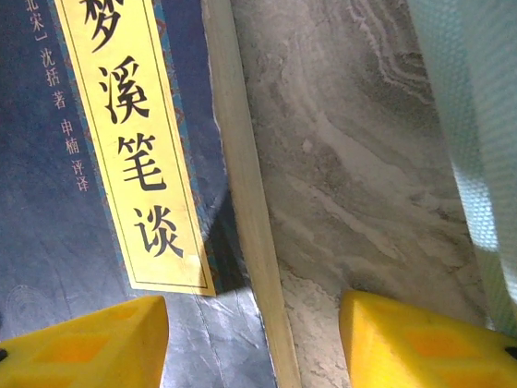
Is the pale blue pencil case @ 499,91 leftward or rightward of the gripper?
right

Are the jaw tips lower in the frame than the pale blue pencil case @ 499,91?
yes

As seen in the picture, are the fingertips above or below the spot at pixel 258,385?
above

